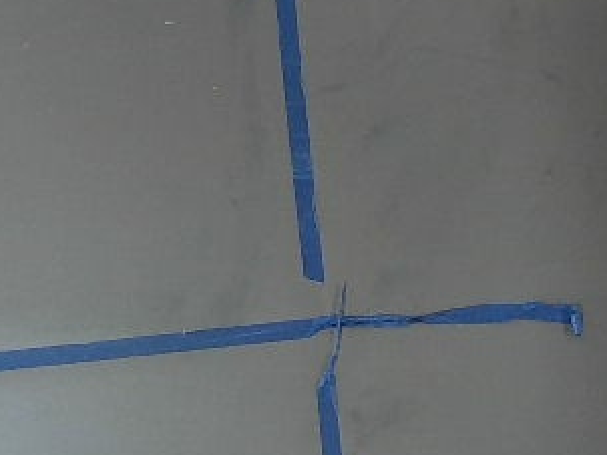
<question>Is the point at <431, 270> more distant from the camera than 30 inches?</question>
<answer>No.</answer>
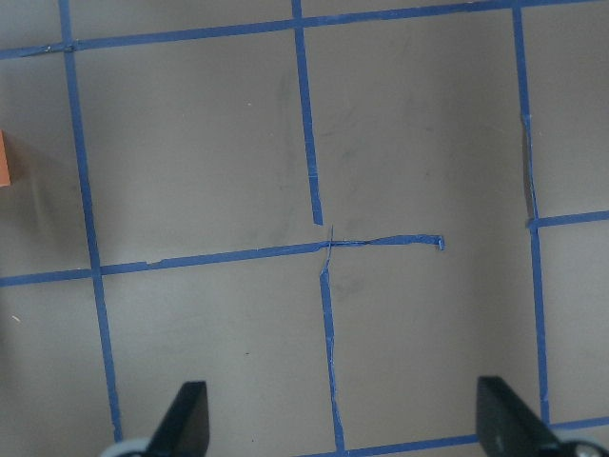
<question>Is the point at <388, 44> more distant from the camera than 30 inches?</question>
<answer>No.</answer>
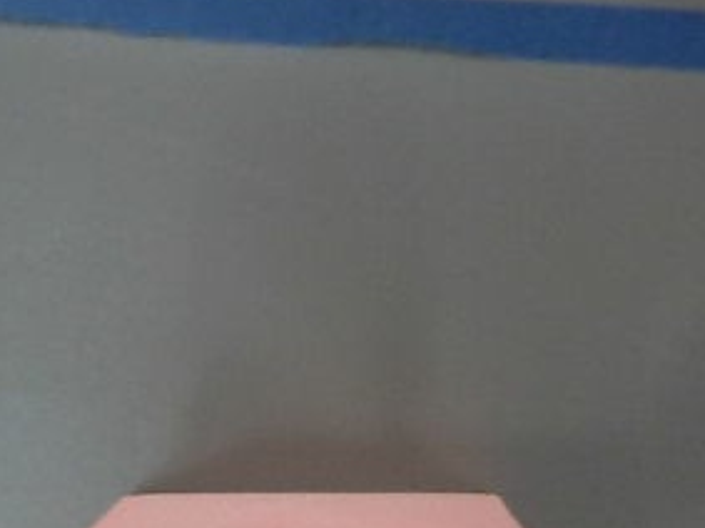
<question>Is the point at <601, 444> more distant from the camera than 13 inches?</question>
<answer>No.</answer>
